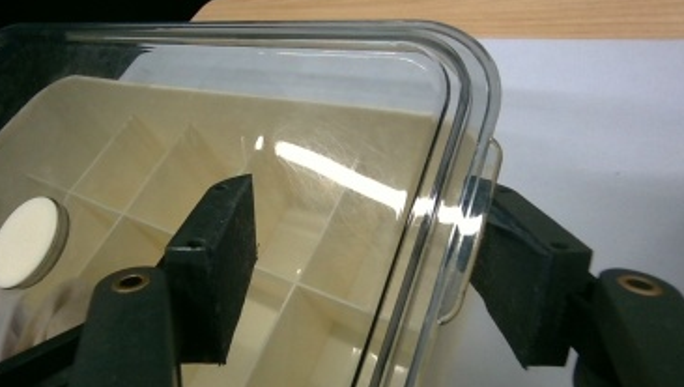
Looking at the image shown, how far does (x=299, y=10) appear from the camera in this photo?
40.0 centimetres

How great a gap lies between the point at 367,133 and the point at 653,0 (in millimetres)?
237

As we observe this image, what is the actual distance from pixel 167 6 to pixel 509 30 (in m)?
1.230

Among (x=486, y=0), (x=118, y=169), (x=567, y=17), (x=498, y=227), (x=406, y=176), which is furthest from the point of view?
(x=486, y=0)

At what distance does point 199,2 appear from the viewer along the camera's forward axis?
1.299 m

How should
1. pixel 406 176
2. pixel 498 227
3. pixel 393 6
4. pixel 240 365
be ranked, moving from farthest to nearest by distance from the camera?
pixel 393 6
pixel 240 365
pixel 406 176
pixel 498 227

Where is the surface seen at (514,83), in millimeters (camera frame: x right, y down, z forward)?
(102, -66, 243)

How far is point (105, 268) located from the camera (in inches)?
8.02

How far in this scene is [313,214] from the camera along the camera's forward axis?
22.9 cm

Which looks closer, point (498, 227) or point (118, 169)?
point (498, 227)

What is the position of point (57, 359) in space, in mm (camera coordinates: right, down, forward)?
(-46, 27, 63)

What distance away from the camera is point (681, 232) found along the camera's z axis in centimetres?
17.2

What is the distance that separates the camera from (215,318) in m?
0.074

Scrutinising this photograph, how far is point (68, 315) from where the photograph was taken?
0.169 m

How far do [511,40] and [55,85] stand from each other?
30.1 cm

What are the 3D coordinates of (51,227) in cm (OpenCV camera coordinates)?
(-13.4, 1.6, 18.1)

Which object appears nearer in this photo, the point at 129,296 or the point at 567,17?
the point at 129,296

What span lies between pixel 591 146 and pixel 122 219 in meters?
0.241

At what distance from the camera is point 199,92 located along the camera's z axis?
204mm

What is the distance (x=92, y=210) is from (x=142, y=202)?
0.039 meters

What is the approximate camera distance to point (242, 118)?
0.203 meters

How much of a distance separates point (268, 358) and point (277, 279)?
0.030m

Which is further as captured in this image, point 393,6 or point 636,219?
point 393,6
